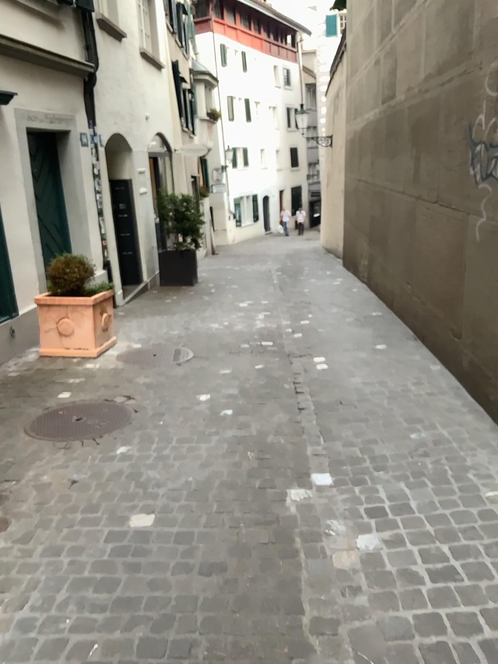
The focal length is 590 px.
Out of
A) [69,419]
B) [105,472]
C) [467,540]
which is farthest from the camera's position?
[69,419]

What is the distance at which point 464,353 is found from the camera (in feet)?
13.0

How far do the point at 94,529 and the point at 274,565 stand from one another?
32.5 inches

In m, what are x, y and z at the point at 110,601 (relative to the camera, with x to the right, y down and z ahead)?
(-0.50, 0.98, 2.17)

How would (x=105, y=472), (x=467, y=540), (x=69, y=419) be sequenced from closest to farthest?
(x=467, y=540)
(x=105, y=472)
(x=69, y=419)

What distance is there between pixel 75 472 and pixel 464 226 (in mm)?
2911

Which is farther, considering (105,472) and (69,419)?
(69,419)

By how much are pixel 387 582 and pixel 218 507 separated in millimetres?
863

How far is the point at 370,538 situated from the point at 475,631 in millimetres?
594

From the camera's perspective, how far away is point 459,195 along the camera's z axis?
419 centimetres

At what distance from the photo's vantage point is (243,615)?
209 cm

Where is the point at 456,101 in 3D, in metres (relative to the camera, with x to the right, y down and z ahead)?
(1.47, -1.63, 4.20)

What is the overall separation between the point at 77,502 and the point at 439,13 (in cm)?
431

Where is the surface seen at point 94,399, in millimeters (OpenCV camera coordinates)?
(-1117, 493, 4302)

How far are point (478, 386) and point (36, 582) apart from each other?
279 centimetres

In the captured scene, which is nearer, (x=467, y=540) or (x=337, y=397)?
(x=467, y=540)

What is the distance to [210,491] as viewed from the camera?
2.94m

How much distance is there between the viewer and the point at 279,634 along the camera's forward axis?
200 cm

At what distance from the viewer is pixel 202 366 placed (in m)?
4.97

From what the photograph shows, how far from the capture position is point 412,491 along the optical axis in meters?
2.84

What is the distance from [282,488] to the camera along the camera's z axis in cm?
295

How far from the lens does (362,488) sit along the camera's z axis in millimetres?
2906
